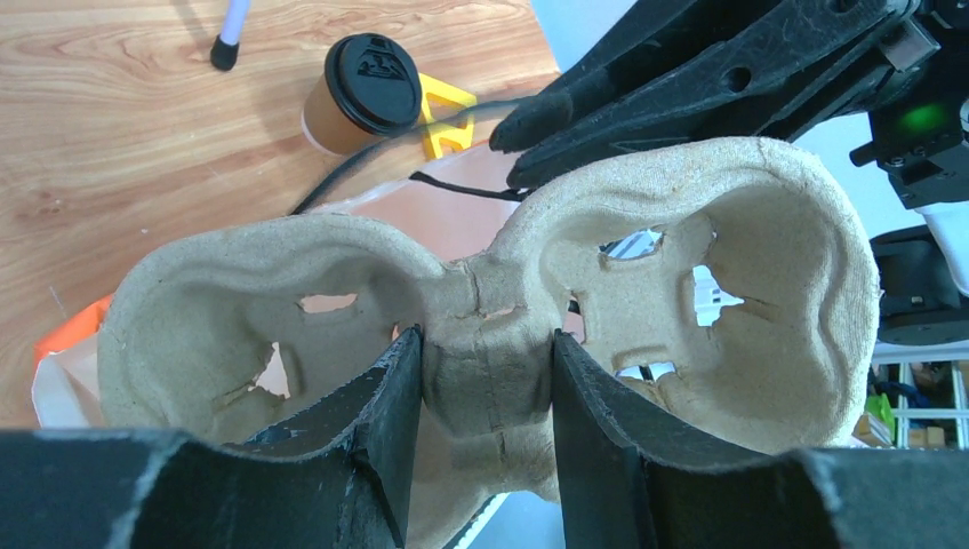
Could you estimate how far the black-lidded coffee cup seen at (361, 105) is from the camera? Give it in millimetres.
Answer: 399 millimetres
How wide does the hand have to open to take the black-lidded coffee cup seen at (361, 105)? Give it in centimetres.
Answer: 11.3 centimetres
